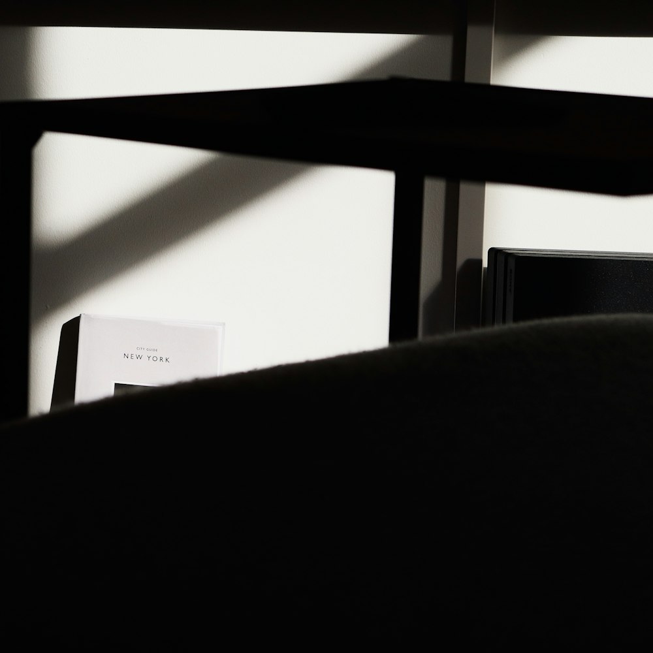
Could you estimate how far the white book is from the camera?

approximately 5.6 ft

